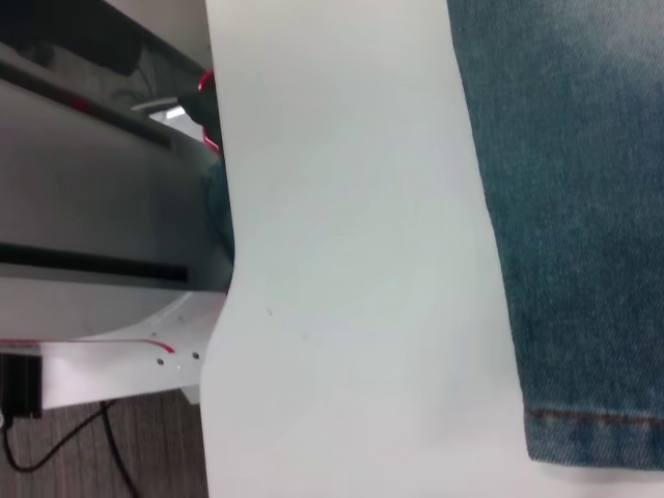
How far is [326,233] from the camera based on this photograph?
24.8 cm

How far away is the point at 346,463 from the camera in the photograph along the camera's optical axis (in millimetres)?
234

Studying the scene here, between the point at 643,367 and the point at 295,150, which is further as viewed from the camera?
the point at 295,150

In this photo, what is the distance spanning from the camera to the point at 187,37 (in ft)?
3.064

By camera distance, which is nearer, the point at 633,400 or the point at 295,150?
the point at 633,400

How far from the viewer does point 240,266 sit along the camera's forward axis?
261mm

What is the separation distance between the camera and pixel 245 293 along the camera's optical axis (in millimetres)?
258

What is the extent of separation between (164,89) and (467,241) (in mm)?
1105

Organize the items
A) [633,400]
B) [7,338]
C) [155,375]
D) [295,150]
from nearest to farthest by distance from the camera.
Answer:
[633,400]
[295,150]
[7,338]
[155,375]

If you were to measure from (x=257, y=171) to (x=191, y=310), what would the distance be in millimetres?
532

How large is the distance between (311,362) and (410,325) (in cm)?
4.2

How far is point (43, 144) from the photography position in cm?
52.7

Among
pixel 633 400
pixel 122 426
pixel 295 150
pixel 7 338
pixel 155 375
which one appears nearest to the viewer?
pixel 633 400

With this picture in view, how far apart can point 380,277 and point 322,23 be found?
10.8 cm

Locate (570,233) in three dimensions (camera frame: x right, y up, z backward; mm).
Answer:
(78, 6, -213)

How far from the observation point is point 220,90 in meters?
0.275

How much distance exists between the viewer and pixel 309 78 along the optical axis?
0.849ft

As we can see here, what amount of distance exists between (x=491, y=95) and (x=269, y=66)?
0.314 ft

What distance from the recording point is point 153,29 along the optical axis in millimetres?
894

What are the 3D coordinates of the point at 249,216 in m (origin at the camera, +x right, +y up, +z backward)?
(-0.037, 0.014, -0.262)

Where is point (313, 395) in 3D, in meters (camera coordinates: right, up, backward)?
(-0.010, -0.056, -0.242)

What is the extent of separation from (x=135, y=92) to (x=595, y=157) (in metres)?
1.171

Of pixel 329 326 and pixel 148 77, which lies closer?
pixel 329 326
